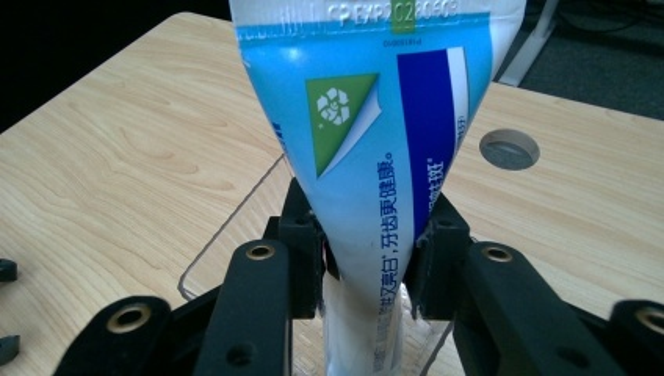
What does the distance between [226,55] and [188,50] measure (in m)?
0.066

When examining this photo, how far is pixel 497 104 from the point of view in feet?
1.107

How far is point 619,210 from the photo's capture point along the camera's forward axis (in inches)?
10.06

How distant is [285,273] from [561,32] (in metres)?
1.738

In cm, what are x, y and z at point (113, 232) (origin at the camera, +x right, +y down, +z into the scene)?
(-20.2, 4.2, 31.3)

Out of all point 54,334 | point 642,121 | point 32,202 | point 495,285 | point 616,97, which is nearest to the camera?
point 495,285

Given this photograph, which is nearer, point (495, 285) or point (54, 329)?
point (495, 285)

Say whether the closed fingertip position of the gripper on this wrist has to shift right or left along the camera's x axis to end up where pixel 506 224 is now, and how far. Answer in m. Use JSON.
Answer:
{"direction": "right", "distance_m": 0.126}

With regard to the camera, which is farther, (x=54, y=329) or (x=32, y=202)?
(x=32, y=202)

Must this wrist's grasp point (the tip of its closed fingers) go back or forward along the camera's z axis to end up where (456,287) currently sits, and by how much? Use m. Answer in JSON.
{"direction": "back", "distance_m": 0.036}

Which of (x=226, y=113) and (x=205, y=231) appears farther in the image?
(x=226, y=113)

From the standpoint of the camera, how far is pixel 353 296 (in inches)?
3.26

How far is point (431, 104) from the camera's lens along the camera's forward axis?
0.062 metres

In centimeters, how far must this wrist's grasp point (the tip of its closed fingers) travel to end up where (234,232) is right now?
8.4

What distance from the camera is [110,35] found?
738mm

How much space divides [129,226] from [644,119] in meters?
0.477

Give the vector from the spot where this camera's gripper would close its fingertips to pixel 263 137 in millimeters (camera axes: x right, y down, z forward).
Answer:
(-80, -60, 246)

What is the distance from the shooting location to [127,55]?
50.0 cm

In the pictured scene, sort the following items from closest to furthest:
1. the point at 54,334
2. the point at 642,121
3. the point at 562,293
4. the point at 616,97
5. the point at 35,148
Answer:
the point at 562,293, the point at 54,334, the point at 642,121, the point at 35,148, the point at 616,97

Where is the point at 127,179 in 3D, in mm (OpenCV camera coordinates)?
(-211, -9, 350)

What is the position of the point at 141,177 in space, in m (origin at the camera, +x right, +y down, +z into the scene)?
(-0.195, -0.010, 0.348)

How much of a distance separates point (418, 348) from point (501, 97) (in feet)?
0.850

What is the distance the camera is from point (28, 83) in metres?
0.649

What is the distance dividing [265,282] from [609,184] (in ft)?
1.028

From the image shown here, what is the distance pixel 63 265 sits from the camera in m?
0.301

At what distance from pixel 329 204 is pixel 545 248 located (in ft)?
0.785

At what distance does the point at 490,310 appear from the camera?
5.9cm
